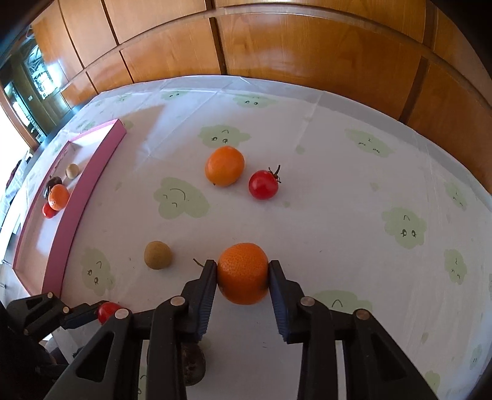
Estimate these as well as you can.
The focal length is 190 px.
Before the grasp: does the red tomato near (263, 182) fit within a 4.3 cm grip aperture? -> yes
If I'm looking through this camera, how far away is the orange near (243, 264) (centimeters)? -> Looks like 10.9 cm.
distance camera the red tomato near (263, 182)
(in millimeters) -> The depth is 160 mm.
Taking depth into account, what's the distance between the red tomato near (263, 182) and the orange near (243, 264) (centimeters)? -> The distance is about 7.9 cm.
